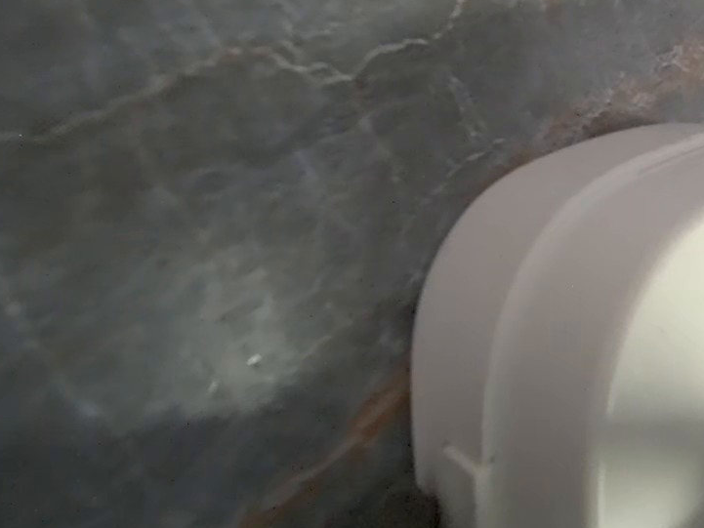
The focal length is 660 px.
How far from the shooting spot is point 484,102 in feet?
0.34

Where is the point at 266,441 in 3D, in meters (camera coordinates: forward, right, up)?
(0.098, -0.009, -0.021)

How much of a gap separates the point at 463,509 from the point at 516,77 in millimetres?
60

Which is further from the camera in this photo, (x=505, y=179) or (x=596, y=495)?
(x=505, y=179)

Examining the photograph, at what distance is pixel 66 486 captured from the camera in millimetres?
89

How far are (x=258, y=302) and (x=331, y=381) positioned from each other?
16 mm

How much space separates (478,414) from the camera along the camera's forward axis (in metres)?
0.09

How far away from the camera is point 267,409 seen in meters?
0.10

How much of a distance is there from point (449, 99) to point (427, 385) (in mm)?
39

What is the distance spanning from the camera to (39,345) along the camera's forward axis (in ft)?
0.28

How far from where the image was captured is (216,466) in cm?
9.6

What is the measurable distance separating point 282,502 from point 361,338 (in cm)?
2.1

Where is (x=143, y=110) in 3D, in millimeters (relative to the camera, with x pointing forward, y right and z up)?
(82, -21, 16)

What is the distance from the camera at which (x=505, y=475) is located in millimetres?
84

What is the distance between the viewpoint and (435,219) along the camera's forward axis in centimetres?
10.3

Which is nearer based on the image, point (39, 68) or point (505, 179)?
point (39, 68)

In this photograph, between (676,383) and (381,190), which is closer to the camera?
(676,383)

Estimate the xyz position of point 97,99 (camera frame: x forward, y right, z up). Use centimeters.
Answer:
(8.0, -2.5, 1.7)

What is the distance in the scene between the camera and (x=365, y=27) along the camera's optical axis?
0.09m

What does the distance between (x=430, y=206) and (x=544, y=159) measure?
0.02 meters

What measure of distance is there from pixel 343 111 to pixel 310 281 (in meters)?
0.02
